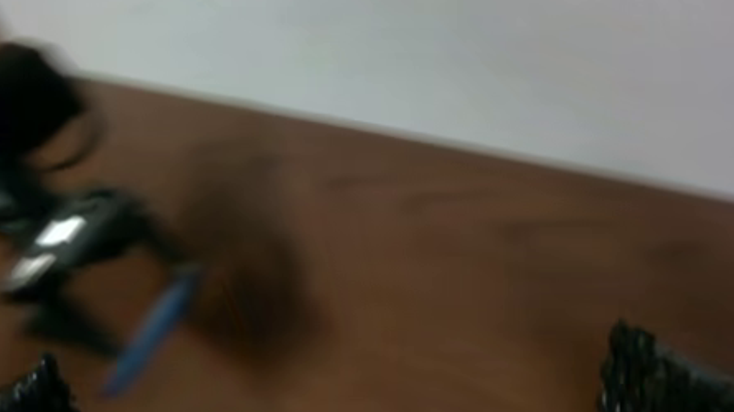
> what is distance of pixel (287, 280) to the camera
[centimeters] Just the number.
52.6
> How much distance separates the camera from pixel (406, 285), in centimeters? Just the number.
50.3
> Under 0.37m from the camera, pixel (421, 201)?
no
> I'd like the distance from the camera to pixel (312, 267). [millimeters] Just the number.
533
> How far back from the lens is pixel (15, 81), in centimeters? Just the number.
34.8
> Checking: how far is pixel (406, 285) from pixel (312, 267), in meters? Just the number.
0.097
